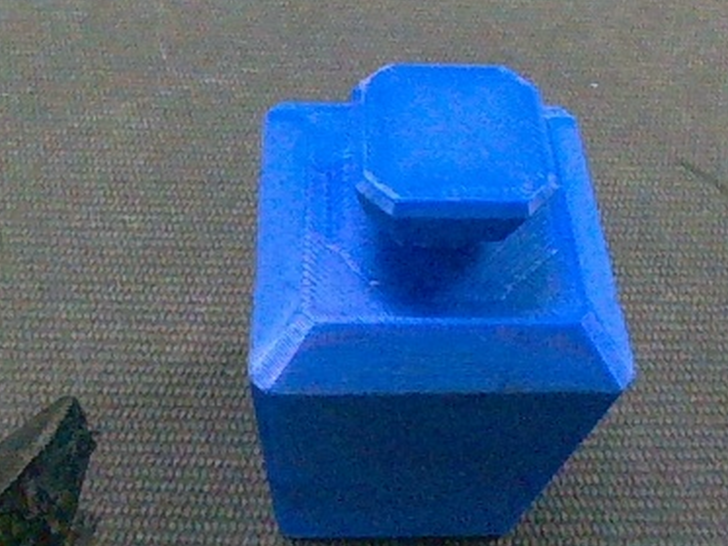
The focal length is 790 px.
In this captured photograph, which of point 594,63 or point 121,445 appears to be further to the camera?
point 594,63

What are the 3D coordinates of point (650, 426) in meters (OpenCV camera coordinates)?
(0.060, 0.032, 0.165)

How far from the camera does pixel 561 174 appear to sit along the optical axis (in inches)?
4.10

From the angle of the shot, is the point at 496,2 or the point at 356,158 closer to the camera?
the point at 356,158

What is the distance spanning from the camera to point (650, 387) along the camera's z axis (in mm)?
170

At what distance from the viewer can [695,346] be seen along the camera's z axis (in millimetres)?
177

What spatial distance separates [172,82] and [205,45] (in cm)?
1.8

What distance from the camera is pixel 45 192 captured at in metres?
0.192

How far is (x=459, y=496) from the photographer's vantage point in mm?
127

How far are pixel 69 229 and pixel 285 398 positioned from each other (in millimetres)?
116

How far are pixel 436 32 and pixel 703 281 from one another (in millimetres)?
107

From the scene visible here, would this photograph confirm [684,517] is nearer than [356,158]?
No

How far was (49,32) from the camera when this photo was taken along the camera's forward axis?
0.741ft

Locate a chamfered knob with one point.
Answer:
(436, 320)

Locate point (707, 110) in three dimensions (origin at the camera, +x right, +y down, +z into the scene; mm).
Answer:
(97, -46, 222)

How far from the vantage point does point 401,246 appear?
9.5cm

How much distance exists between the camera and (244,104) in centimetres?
21.3
